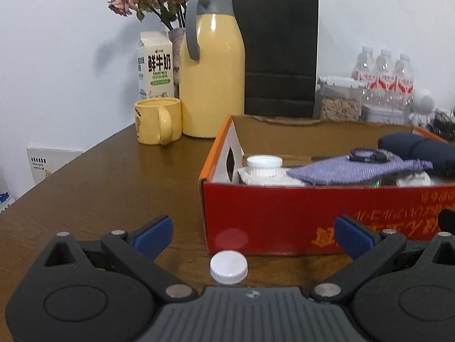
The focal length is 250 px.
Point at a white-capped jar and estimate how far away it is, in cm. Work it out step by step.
Position in the image: (264, 165)
Opposite edges: (247, 166), (281, 166)
Apparent size = 281 − 247 = 34 px
Actual size ≈ 3.9 cm
Depth = focal length × actual size / apparent size = 250 × 3.9 / 34 = 28.7 cm
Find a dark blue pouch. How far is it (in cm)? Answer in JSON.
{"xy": [429, 153], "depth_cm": 24.2}
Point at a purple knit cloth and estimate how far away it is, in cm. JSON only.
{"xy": [351, 167], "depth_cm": 24.3}
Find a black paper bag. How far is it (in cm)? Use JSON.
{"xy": [280, 56], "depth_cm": 58.4}
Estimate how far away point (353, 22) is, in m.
0.633
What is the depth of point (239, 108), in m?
0.532
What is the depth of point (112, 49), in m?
0.702
